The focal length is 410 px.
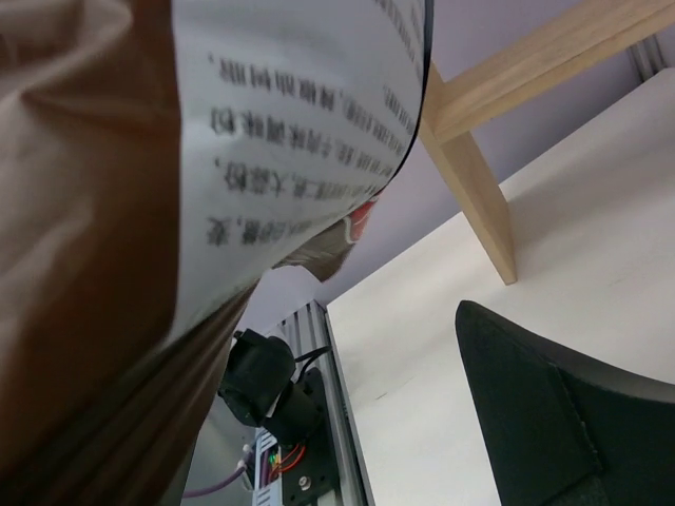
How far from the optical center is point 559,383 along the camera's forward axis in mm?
80

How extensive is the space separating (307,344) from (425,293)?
0.22 meters

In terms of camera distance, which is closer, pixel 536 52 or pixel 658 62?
pixel 536 52

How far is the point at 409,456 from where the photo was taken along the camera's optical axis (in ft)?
1.33

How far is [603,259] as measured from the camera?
1.478 ft

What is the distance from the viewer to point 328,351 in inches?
24.40

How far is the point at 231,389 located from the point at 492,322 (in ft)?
1.24

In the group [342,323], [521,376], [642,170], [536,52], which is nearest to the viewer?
[521,376]

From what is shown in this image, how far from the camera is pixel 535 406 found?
0.09 metres

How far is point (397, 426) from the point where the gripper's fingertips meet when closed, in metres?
0.34

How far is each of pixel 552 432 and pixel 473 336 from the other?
51 mm

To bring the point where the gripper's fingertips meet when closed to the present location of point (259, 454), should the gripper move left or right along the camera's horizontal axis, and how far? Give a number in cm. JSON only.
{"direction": "left", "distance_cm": 10.6}

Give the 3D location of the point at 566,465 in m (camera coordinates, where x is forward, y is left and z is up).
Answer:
(0.078, -0.043, -0.040)

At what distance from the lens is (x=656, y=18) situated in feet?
1.07

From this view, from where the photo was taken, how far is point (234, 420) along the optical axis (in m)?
0.64

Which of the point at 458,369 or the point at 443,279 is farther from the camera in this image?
the point at 443,279

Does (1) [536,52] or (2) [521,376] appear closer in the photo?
(2) [521,376]

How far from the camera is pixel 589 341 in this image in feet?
1.26

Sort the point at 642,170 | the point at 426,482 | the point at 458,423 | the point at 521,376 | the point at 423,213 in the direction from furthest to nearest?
the point at 423,213 > the point at 642,170 > the point at 458,423 > the point at 426,482 > the point at 521,376

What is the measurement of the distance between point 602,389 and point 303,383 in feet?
1.82

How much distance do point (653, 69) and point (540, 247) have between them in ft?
1.50

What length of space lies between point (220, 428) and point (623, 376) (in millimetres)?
660

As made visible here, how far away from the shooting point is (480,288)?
540 millimetres

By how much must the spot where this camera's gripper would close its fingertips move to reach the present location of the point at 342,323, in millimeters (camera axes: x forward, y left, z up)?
(531, -3, -88)

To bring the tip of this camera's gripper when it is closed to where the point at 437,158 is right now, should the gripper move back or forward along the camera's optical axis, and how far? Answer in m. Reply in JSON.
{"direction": "forward", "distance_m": 0.287}

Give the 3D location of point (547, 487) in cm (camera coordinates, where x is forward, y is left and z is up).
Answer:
(8.5, -4.3, -4.8)

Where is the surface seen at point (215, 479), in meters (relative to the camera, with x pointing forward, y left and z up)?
(0.560, 0.173, -0.304)
